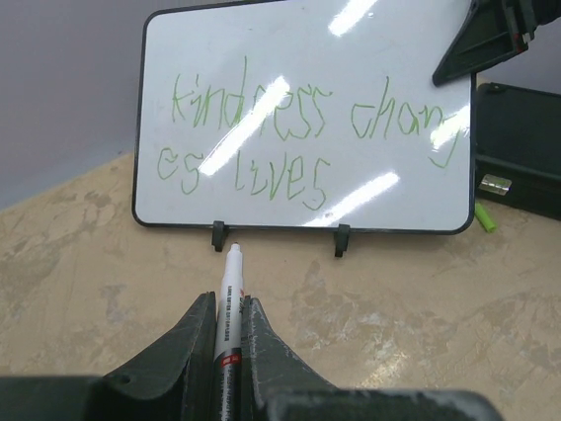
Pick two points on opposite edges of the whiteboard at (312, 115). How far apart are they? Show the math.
Actual size ≈ 41.4 cm
Edges: (138, 114), (470, 116)
Apparent size = √((470 − 138)² + (116 − 114)²) = 332 px
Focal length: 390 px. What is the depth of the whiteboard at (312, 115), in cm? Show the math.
Depth = focal length × actual size / apparent size = 390 × 41.4 / 332 = 48.6 cm
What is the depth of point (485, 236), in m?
0.473
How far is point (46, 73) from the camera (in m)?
0.537
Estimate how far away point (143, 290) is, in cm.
46.1
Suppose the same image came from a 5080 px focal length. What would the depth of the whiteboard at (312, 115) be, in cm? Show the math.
Depth = focal length × actual size / apparent size = 5080 × 41.4 / 332 = 633.5 cm
